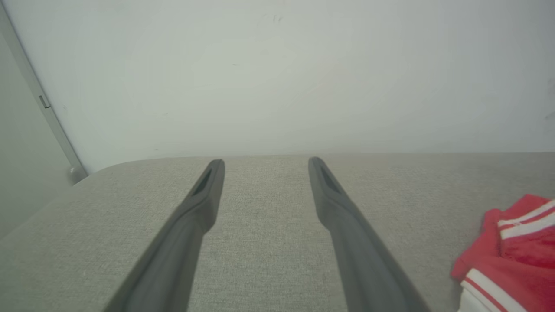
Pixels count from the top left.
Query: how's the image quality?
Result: soft and a bit hazy, low contrast
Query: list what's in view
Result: pale wall, grey surface, red and white striped fabric, two gripper fingers
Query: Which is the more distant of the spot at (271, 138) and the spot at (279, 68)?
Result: The spot at (271, 138).
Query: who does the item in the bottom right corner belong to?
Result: Can't tell who owns it from the photo.
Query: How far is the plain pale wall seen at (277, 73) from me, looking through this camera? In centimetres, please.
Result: 52.3 centimetres.
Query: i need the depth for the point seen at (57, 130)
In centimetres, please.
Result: 59.7 centimetres.
